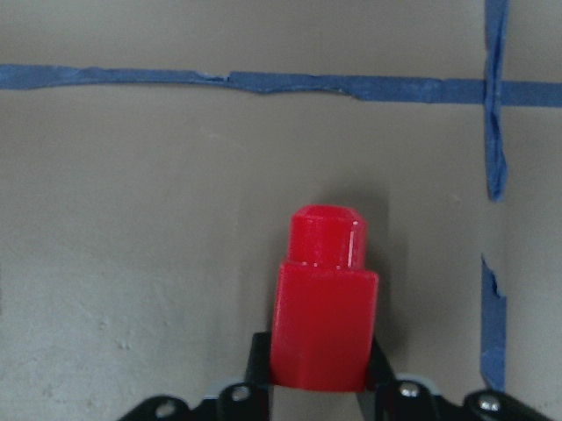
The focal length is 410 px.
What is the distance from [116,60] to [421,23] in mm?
121

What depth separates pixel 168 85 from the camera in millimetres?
160

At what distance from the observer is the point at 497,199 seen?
0.534 ft

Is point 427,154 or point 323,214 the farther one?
point 427,154

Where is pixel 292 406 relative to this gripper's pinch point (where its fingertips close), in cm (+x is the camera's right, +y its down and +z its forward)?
(-0.8, 2.0, 0.0)

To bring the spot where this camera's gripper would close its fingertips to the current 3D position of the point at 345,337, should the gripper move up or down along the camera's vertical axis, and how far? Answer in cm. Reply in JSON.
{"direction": "up", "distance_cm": 1.8}

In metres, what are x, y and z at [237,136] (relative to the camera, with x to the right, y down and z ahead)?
(-0.018, -0.029, 0.160)

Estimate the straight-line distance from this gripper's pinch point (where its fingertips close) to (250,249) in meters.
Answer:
0.049

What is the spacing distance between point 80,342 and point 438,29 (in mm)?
187

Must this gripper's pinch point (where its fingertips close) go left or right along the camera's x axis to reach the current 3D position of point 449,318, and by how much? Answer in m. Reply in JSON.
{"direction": "right", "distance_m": 0.054}

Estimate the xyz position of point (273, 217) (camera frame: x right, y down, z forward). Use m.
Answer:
(-0.004, 0.003, 0.160)

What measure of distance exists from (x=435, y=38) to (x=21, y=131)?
0.546 feet

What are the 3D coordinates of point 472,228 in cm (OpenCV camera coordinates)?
(7.6, 0.7, 16.2)

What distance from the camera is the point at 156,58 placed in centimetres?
15.9

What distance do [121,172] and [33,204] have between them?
0.036m

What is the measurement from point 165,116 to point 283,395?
4.68 inches

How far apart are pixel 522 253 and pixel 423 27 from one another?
98 mm

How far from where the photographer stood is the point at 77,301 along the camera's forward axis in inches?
6.23

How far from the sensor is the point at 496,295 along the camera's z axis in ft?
0.533

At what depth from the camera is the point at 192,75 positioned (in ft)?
0.523

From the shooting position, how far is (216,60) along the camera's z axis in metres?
0.160

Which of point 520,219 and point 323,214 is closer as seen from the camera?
point 323,214

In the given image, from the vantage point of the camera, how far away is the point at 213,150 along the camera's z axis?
0.160 metres

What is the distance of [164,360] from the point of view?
0.522 feet
